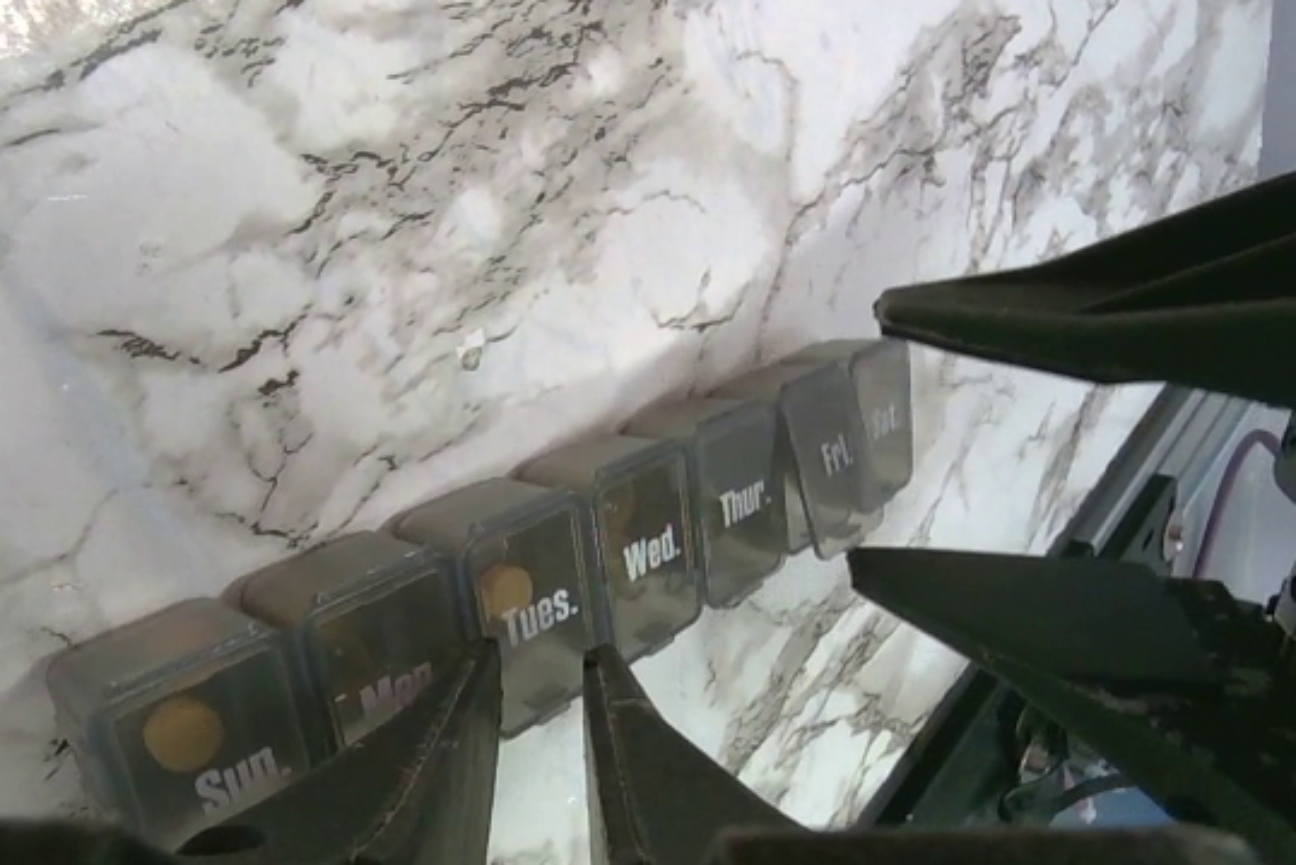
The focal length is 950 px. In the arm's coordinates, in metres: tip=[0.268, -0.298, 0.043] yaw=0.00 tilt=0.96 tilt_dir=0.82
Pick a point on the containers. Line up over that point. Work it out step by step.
Containers: pixel (523, 596)
Going straight down, the gripper lands at: (504, 656)
Gap right in the picture ≈ 0.004 m
Gap up in the picture ≈ 0.010 m
Picture right, in the arm's axes = (cos(yaw), sin(yaw)) = (cos(0.00), sin(0.00)) = (1.000, 0.000)
Picture up, in the arm's axes = (-sin(yaw), cos(yaw)) = (0.000, 1.000)
Move = gap right * picture right + gap up * picture up = 0.004 * (1.000, 0.000) + 0.010 * (0.000, 1.000) = (0.004, 0.010) m
Goal = tip + move = (0.268, -0.298) + (0.004, 0.010) = (0.272, -0.288) m
Length of the move = sqrt(0.004^2 + 0.010^2) = 0.011 m
Lined up to begin with (within 0.02 m)? 0.011 < 0.02, so yes
